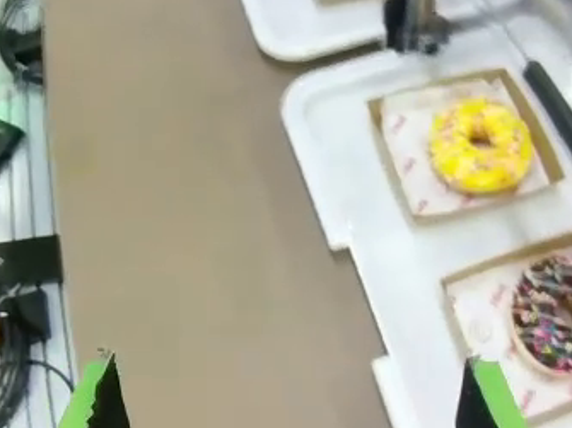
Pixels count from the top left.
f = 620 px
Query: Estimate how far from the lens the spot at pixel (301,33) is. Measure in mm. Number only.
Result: 632
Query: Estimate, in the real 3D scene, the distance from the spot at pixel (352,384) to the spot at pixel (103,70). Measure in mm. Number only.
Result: 433
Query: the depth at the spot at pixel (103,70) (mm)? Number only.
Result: 659
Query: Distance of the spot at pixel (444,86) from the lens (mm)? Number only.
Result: 559
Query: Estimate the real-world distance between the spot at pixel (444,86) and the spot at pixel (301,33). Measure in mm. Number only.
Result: 167
